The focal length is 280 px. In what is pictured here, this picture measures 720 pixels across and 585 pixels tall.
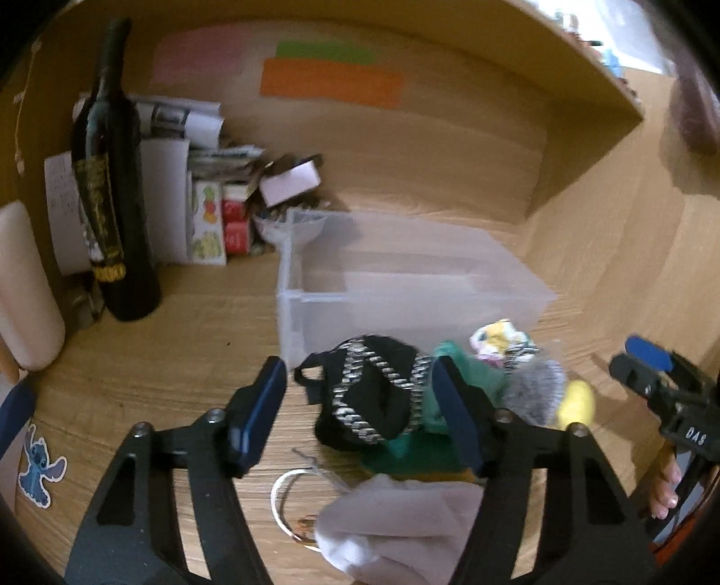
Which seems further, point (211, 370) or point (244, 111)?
point (244, 111)

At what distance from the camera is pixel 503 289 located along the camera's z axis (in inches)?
11.68

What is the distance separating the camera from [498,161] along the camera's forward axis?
16.43 inches

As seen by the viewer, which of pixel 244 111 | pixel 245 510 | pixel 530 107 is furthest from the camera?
pixel 530 107

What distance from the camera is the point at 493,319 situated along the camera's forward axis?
223 millimetres

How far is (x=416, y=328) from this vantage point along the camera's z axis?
20.8 cm

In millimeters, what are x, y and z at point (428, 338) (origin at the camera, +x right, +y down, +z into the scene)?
(57, 39, 220)

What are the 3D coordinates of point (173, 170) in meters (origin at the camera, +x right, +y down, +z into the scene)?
(-0.192, -0.125, 0.219)

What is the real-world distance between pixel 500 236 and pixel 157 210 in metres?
0.58

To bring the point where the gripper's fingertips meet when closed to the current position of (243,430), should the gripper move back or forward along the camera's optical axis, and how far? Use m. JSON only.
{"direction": "back", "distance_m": 0.062}

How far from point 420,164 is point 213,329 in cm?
37.7

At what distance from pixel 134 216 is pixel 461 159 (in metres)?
0.47

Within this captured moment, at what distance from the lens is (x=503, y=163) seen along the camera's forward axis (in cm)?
42.0

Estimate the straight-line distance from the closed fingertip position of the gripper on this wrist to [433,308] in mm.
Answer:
89

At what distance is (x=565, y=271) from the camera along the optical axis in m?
0.38

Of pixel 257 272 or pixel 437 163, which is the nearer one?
pixel 257 272

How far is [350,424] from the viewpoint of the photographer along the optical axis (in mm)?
118

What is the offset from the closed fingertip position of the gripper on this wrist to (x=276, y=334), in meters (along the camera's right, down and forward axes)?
(-0.076, 0.005, 0.115)

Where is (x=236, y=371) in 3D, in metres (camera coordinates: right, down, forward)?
(-0.097, 0.064, 0.199)

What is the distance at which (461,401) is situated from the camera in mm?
84

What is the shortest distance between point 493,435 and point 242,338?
0.22m

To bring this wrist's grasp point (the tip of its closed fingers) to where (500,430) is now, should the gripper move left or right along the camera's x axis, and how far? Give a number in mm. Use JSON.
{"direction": "right", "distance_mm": 43}

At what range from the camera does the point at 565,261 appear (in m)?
0.39

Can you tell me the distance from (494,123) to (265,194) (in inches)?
15.52

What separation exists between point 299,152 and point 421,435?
1.246ft

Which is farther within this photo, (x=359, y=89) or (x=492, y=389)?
(x=359, y=89)

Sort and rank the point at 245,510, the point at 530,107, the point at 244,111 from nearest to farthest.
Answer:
the point at 245,510 → the point at 244,111 → the point at 530,107
